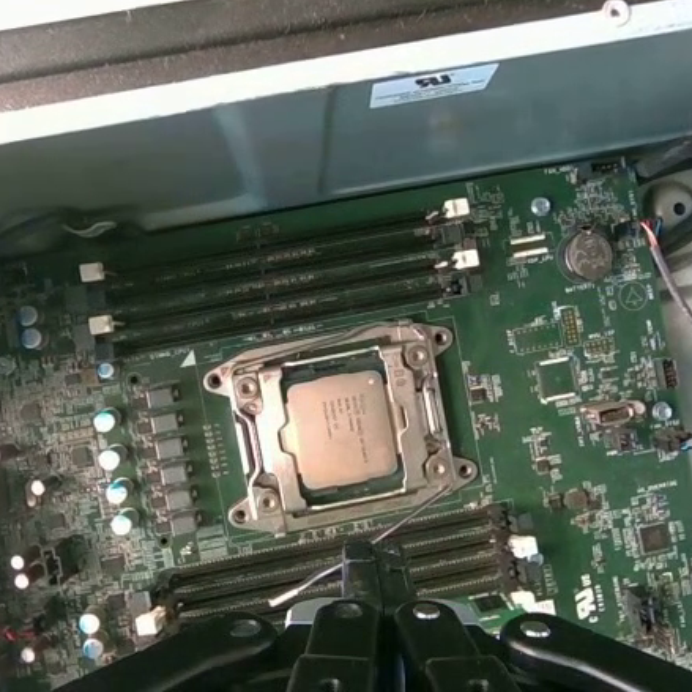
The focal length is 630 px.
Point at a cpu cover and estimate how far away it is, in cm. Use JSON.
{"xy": [246, 440], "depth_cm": 24.7}
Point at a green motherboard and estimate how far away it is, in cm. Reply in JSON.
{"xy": [574, 457], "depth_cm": 25.9}
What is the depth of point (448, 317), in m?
0.258
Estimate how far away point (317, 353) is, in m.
0.251
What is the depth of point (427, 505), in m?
0.241
